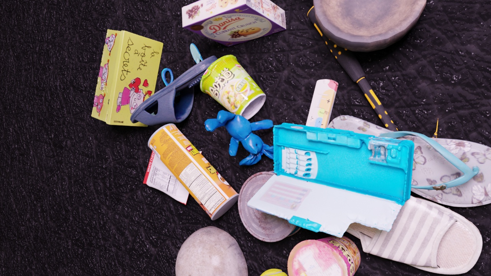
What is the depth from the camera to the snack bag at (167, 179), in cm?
83.1
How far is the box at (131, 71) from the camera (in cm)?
86.7
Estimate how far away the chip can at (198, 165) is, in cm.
74.6
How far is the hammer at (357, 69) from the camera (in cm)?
59.0
